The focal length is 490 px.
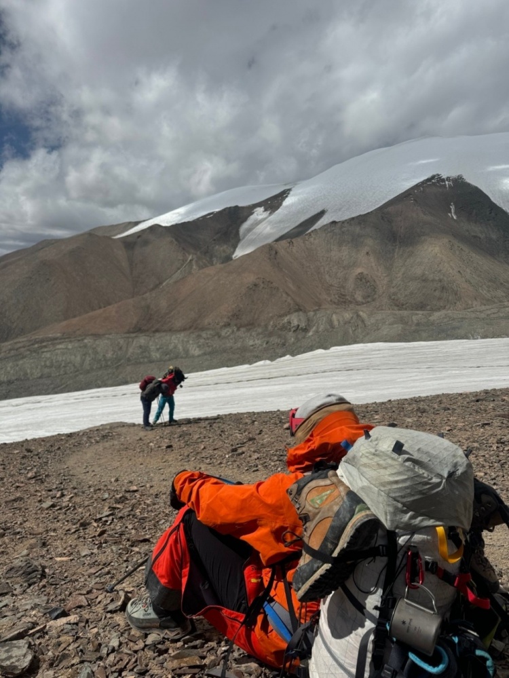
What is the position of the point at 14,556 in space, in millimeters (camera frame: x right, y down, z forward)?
(-2342, 2120, 4742)

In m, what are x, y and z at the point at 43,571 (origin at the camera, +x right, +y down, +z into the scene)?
(-1.88, 2.06, 4.31)

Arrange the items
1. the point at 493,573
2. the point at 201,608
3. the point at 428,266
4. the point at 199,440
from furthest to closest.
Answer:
the point at 428,266 → the point at 199,440 → the point at 201,608 → the point at 493,573

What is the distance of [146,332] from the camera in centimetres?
4281

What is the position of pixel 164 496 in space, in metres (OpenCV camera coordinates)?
(-1.18, 2.06, 6.36)

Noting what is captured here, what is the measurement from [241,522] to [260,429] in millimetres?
7568

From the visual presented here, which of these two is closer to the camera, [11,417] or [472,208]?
[11,417]

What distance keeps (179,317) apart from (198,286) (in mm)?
5669

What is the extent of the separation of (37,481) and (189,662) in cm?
589

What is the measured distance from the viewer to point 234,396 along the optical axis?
20500 mm

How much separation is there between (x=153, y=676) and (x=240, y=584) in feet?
2.52

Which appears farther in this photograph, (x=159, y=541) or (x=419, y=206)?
(x=419, y=206)

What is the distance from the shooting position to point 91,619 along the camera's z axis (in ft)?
11.2

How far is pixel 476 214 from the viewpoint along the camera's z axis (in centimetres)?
6981

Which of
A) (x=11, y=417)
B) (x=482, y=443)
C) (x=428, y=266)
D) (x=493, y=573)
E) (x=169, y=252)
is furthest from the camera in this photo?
(x=169, y=252)

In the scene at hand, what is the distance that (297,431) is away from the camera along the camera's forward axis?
9.07 feet

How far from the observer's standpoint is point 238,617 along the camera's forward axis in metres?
2.74

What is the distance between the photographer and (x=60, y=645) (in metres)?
3.15

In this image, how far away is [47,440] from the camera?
38.5ft

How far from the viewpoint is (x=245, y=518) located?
8.13ft

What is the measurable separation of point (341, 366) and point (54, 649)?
25.7 metres

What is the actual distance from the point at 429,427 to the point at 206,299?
127ft

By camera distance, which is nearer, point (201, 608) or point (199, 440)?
point (201, 608)
